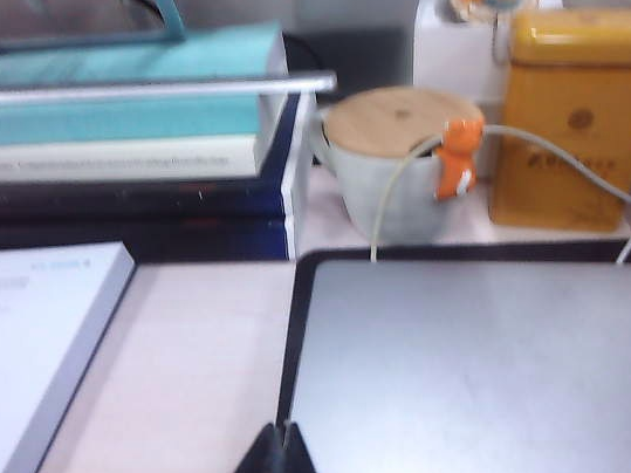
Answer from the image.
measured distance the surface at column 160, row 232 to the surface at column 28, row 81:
0.162 meters
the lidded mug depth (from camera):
0.307 meters
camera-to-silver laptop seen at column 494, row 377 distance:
0.231 meters
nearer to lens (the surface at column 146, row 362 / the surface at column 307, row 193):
the surface at column 146, row 362
